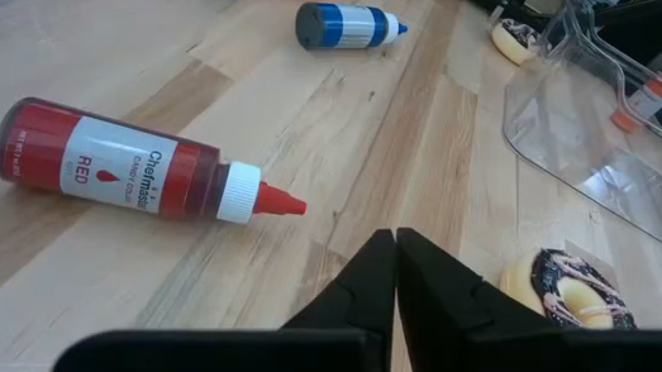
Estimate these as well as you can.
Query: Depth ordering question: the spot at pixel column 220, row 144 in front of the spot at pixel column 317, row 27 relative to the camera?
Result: Yes.
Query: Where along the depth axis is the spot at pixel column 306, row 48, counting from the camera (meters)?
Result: 0.332 meters.
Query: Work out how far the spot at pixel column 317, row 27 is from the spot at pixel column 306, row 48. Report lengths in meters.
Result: 0.021 meters.
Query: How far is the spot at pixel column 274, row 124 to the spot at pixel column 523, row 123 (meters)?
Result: 0.220 meters.
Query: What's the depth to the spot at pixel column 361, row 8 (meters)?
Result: 0.343 meters.
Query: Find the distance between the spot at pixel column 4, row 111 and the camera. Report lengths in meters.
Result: 0.197 meters.
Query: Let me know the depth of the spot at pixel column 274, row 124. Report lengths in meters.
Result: 0.261 meters.
